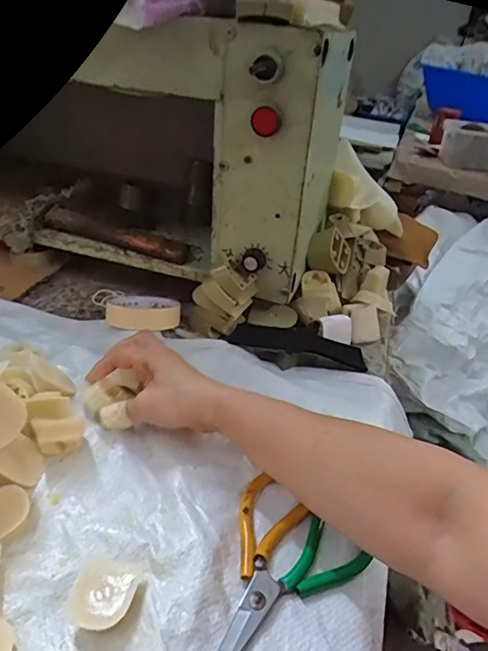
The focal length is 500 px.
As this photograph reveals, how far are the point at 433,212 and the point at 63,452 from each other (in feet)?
3.767

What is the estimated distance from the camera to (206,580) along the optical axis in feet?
1.087

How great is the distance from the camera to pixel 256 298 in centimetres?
59.5

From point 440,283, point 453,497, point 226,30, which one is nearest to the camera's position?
point 453,497

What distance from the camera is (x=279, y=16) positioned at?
44.3cm

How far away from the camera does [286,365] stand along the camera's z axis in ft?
1.769

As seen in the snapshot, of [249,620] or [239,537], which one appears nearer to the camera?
[249,620]

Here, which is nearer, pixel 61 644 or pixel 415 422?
pixel 61 644

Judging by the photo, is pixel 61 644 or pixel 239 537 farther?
pixel 239 537

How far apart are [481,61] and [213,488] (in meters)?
1.879

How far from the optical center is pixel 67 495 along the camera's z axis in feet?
1.250

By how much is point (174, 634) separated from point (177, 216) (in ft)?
1.778

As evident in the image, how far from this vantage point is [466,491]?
0.282 m

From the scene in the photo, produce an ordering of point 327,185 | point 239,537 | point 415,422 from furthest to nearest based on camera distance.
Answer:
point 415,422 > point 327,185 > point 239,537

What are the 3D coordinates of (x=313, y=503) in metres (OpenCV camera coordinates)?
(0.048, 0.123, 0.345)

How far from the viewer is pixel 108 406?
1.394 ft

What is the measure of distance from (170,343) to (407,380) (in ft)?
1.604

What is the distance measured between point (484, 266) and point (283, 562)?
0.955 meters

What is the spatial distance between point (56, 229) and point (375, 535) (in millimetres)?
560

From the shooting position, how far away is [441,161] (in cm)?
132.9

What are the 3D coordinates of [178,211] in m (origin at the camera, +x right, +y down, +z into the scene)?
(-0.095, -0.164, 0.718)

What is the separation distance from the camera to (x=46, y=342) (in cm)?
55.8

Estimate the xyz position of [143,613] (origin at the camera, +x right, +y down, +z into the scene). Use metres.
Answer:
(-0.064, 0.183, 0.317)
